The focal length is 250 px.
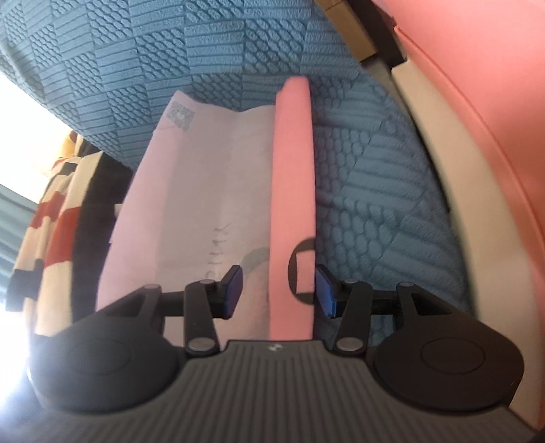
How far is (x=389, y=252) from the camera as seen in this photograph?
14.6 cm

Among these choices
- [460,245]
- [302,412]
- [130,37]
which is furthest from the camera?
[130,37]

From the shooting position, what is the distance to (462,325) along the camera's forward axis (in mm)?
54

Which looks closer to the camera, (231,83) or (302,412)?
(302,412)

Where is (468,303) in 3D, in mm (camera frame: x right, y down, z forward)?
(120, 52, 120)

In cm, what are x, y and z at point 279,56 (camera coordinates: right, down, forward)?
(0.2, -16.9, 22.2)

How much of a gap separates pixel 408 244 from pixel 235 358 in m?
0.127

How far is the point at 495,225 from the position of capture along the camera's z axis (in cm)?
12.1

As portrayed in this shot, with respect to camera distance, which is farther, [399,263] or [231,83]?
[231,83]

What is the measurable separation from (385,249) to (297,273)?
0.189 feet

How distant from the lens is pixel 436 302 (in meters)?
0.071

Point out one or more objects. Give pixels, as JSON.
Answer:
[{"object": "blue textured cover", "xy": [238, 51]}, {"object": "black ring", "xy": [293, 259]}]

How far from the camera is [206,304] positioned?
0.079 m

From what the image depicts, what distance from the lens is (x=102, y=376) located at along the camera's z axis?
3.9 cm

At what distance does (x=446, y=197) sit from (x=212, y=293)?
166mm

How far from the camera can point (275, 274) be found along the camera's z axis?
15.2cm

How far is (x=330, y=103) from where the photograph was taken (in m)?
0.232
